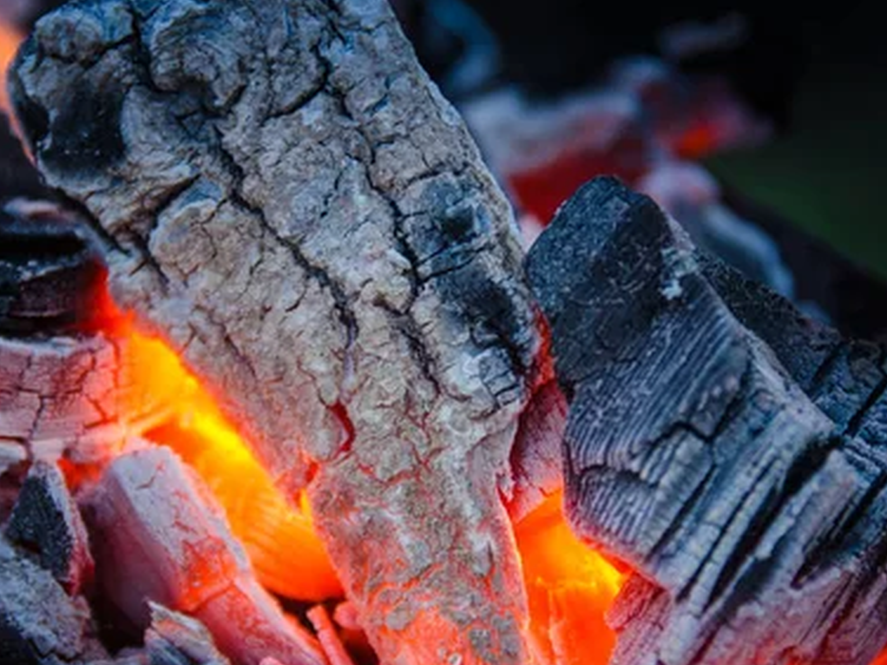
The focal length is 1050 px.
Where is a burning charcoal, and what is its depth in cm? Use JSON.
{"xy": [317, 281], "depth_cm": 16.2}
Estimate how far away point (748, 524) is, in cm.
13.6
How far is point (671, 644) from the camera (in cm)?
13.9
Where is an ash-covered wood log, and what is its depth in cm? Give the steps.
Position in the image: (746, 477)
Endpoints: (652, 203), (793, 661)
Span in pixels = sqrt((793 - 652)^2 + (661 - 203)^2) = 479 px
True span: about 6.6 cm
Depth = focal length * true span / span in pixels = 1050 * 6.6 / 479 = 14.5 cm
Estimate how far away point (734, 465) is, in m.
0.137
